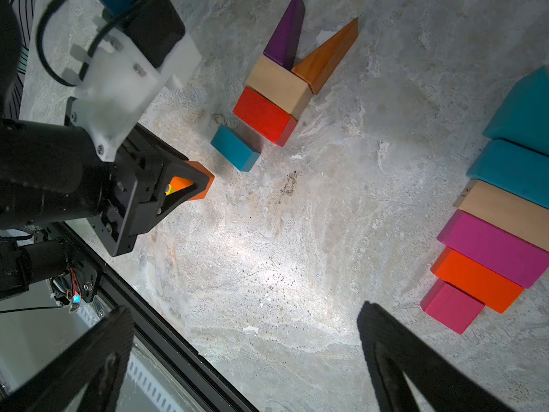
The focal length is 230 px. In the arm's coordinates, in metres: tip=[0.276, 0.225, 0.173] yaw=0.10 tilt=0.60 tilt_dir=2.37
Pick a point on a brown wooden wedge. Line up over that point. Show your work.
Brown wooden wedge: pixel (328, 56)
Going straight down, the gripper lands at: (306, 252)
Error right in the picture: about 0.021 m
Error up in the picture: about 0.175 m
Picture right, in the arm's axes = (cos(yaw), sin(yaw)) = (cos(0.10), sin(0.10)) = (0.995, 0.100)
Picture up, in the arm's axes = (-sin(yaw), cos(yaw)) = (-0.100, 0.995)
Move = error right * picture right + error up * picture up = 0.021 * (0.995, 0.100) + 0.175 * (-0.100, 0.995) = (0.003, 0.176) m
Target = tip + move = (0.276, 0.225) + (0.003, 0.176) = (0.279, 0.401) m
Distance to move = sqrt(0.003^2 + 0.176^2) = 0.176 m
Lined up before the move (within 0.02 m)? 0.176 >= 0.02, so no
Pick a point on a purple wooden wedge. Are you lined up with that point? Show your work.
Purple wooden wedge: pixel (285, 36)
Going straight down, the gripper lands at: (306, 252)
Error right in the picture: about -0.018 m
Error up in the picture: about 0.201 m
Picture right, in the arm's axes = (cos(yaw), sin(yaw)) = (cos(0.10), sin(0.10)) = (0.995, 0.100)
Picture up, in the arm's axes = (-sin(yaw), cos(yaw)) = (-0.100, 0.995)
Move = error right * picture right + error up * picture up = -0.018 * (0.995, 0.100) + 0.201 * (-0.100, 0.995) = (-0.038, 0.198) m
Target = tip + move = (0.276, 0.225) + (-0.038, 0.198) = (0.238, 0.423) m
Distance to move = sqrt((-0.038)^2 + 0.198^2) = 0.202 m
Lined up (within 0.02 m)? 0.202 >= 0.02, so no
